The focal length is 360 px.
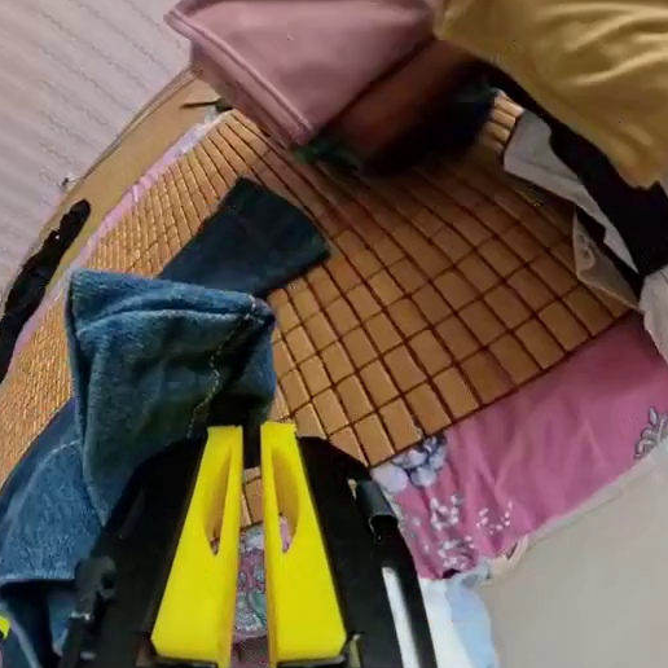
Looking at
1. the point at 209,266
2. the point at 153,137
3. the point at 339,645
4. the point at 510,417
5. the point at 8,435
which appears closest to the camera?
the point at 339,645

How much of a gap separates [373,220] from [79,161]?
1824 millimetres

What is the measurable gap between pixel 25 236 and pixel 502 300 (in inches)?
88.48

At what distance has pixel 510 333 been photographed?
266 millimetres

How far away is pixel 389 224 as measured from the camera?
369mm

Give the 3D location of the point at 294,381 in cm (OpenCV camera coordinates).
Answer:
(-3.6, 4.3, 32.8)

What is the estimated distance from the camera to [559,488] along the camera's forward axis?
219 millimetres

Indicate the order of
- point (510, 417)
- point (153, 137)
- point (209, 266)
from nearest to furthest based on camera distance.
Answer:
1. point (510, 417)
2. point (209, 266)
3. point (153, 137)

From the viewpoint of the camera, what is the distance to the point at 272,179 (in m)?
0.513

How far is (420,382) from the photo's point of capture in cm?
27.8

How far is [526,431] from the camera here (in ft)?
0.759

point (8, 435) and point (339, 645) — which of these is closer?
point (339, 645)

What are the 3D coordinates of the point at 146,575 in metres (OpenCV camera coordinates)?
(-0.035, 0.047, 0.053)

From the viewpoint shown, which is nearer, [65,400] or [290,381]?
[290,381]

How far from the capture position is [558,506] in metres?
0.220

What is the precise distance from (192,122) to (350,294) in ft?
2.767

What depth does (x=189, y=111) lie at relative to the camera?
3.080ft

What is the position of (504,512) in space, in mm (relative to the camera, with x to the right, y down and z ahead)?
(126, 115, 225)

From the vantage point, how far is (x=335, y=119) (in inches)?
12.32

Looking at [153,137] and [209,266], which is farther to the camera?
[153,137]

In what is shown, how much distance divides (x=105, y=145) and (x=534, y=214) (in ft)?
6.250

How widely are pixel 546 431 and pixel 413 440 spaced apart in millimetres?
96

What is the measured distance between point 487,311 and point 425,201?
139mm
